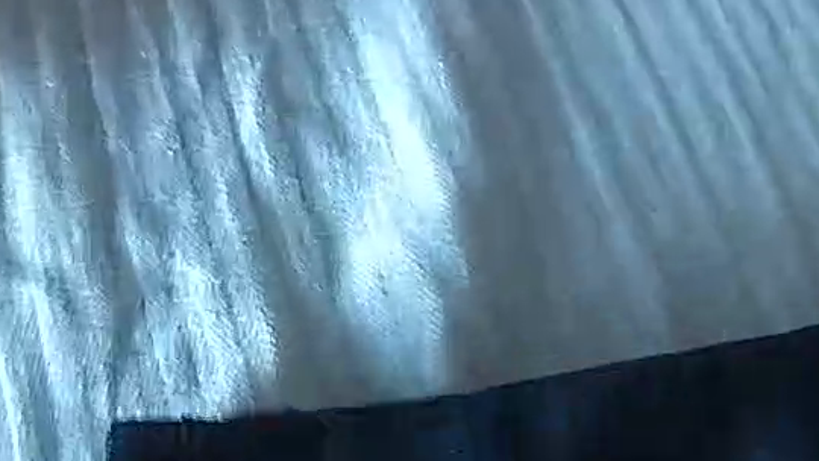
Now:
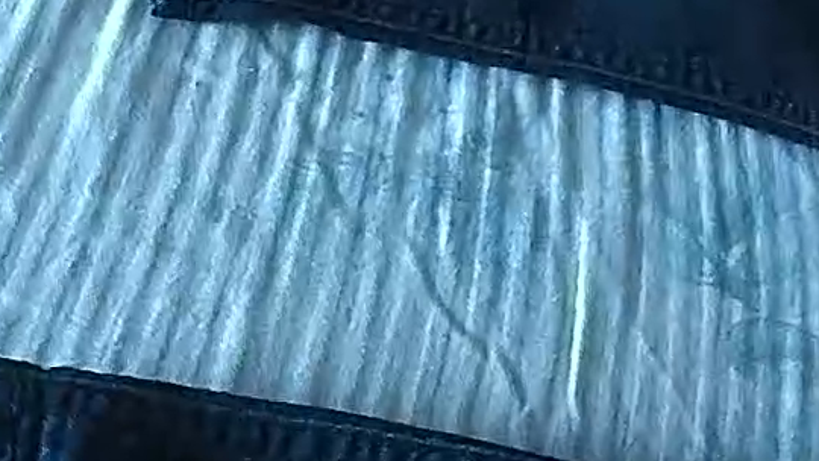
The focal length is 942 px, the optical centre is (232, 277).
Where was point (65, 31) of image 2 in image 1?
out of view
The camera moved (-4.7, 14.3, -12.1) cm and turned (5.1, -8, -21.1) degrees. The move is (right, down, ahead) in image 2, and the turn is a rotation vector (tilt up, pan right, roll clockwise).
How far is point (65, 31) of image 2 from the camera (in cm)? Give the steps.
Match in image 1: out of view, so can't triangulate
Depth by eye ≈ 23.4 cm
